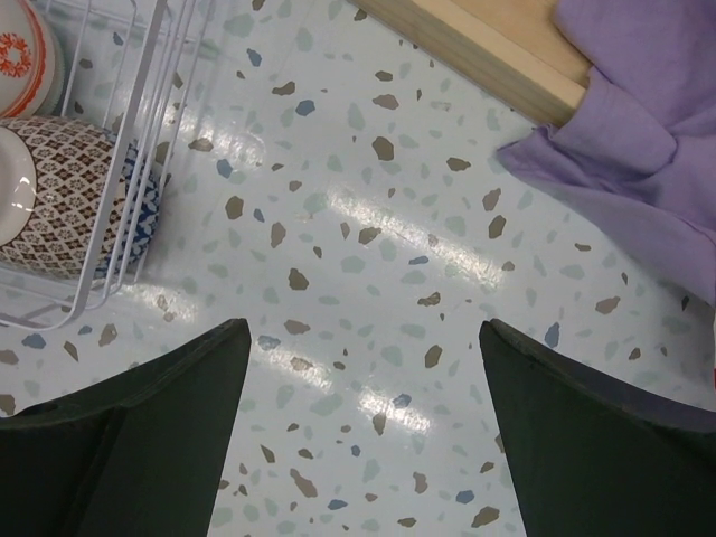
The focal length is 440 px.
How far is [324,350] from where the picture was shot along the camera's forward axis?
14.33 inches

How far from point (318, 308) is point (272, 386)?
75 millimetres

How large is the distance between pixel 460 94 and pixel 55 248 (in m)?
0.315

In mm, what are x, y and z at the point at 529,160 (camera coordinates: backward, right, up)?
(-348, 129, 91)

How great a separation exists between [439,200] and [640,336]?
20.8cm

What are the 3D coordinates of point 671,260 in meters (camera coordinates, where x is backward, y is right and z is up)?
(-0.325, 0.228, 0.011)

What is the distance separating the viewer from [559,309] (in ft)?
1.211

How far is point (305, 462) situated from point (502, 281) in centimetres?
22.4

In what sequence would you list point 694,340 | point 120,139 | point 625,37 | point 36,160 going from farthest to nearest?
point 694,340
point 625,37
point 36,160
point 120,139

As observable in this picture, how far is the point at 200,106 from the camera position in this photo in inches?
13.84

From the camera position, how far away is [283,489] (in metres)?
0.368

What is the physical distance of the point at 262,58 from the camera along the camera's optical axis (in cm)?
35.1

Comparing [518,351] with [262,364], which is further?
[262,364]

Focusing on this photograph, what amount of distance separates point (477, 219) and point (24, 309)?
378 millimetres

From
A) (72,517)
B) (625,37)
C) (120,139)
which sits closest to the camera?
(72,517)

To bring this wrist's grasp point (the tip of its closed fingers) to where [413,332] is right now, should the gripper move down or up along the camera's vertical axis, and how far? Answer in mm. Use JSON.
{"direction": "down", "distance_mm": 30}

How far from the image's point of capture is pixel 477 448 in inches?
14.66

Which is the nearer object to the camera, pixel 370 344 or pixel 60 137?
pixel 60 137

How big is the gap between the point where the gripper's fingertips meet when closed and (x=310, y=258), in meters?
0.218

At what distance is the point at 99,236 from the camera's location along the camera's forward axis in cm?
24.4

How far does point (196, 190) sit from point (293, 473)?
0.812ft

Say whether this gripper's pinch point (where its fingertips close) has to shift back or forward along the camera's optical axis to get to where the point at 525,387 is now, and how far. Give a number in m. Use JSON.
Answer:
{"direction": "back", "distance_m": 0.041}

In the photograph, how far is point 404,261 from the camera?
36.3 centimetres

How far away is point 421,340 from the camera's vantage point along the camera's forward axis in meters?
0.366

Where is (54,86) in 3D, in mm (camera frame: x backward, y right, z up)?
(-313, -225, 136)

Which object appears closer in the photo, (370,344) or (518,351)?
(518,351)

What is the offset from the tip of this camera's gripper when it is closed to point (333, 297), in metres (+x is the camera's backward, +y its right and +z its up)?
(-0.213, -0.026, 0.000)
